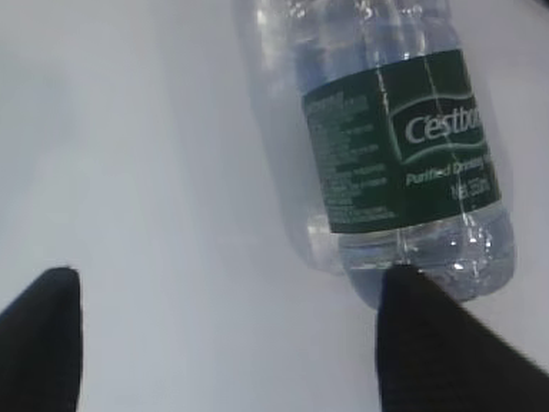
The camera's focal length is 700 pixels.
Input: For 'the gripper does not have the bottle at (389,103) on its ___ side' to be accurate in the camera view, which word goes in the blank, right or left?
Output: left
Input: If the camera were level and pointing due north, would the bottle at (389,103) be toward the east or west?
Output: east
